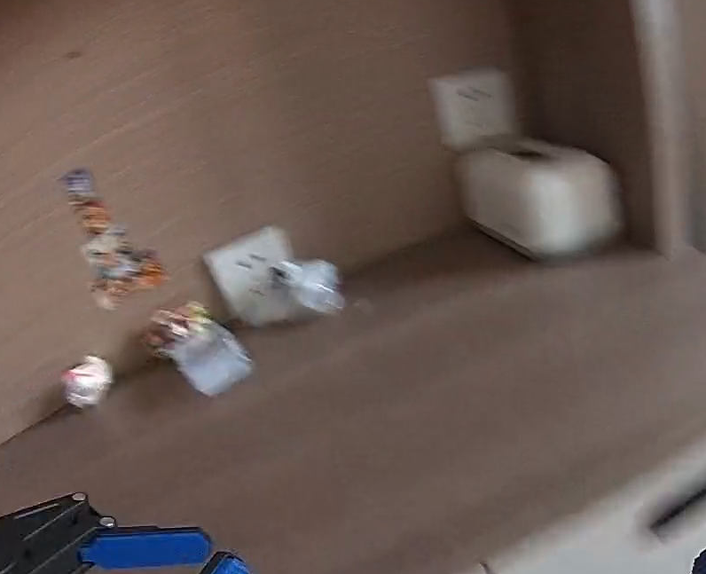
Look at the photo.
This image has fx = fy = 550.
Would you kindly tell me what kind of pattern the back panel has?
A faint wood grain
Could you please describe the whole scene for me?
A brown wood-look surface meets a matching back panel, with a pale, rounded, box-like appliance standing towards the right. White socket plates are fixed to the panel, and a few small pale and colourful items sit along the back on the left. The picture is blurred, and part of a black and blue gripper shows at the bottom left.
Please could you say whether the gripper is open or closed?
It looks open
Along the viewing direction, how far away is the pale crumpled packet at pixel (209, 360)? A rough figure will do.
54 cm
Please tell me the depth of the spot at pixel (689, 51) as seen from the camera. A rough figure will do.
55 cm
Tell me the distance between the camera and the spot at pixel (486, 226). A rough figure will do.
60 cm
